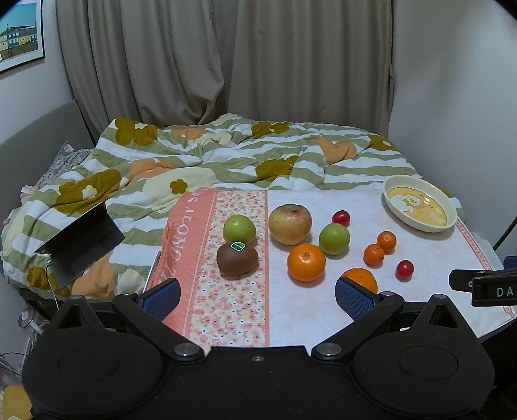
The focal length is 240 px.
<question>If a robot misplaced the dark laptop at (92, 235) onto the brown kiwi at (234, 261)'s location, which direction in the image fixes it, right or left?</question>
<answer>left</answer>
<question>If someone said the dark laptop at (92, 235) is farther from the camera than the brown kiwi at (234, 261), would they be wrong or right?</question>
<answer>right</answer>
<question>If every pixel's x is replaced by image width minus x, does the brown kiwi at (234, 261) then sit to the left or right of the dark laptop at (92, 235)?</question>
<answer>left</answer>
<question>Pulled directly away from the camera, would the dark laptop at (92, 235) lead the way ahead of the brown kiwi at (234, 261)?</question>
<answer>yes</answer>
